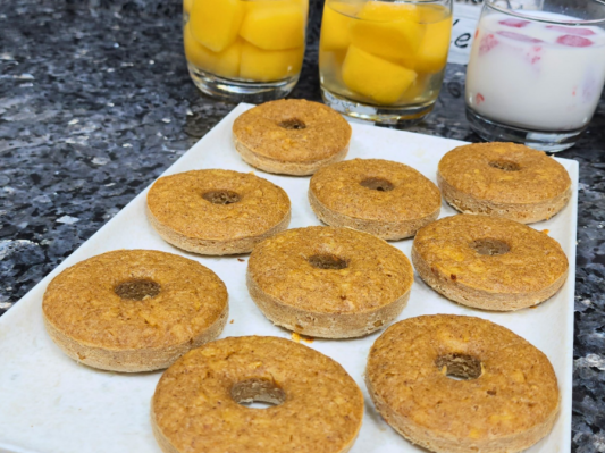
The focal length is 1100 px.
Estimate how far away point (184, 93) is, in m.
0.69
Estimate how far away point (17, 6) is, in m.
0.82
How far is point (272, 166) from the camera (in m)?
0.58
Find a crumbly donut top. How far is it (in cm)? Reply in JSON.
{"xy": [471, 399], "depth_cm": 41.3}
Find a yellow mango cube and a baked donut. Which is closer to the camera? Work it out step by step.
Yellow mango cube: at (375, 76), depth: about 60.9 cm
Baked donut: at (133, 309), depth: about 43.9 cm
Compare the depths: 43.9 < 60.9
Answer: baked donut
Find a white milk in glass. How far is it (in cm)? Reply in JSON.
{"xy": [537, 72], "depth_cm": 58.5}
